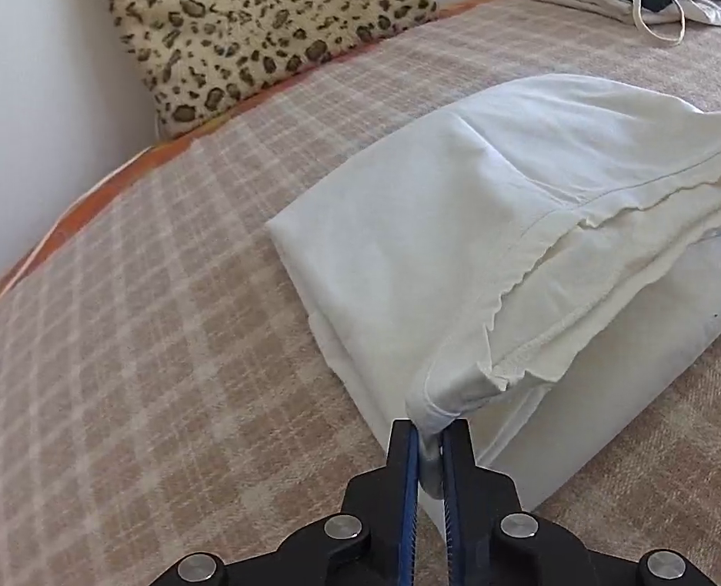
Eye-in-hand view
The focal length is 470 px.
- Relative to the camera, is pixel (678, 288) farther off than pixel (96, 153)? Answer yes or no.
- no
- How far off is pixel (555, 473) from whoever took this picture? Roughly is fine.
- approximately 137 mm
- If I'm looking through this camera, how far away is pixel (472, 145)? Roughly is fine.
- approximately 219 mm
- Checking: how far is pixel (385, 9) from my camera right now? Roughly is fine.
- approximately 492 mm
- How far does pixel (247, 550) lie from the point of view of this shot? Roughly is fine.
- approximately 161 mm
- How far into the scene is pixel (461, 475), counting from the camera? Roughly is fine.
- approximately 91 mm
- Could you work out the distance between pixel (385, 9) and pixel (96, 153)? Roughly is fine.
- approximately 396 mm
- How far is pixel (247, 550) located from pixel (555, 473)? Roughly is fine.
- approximately 118 mm
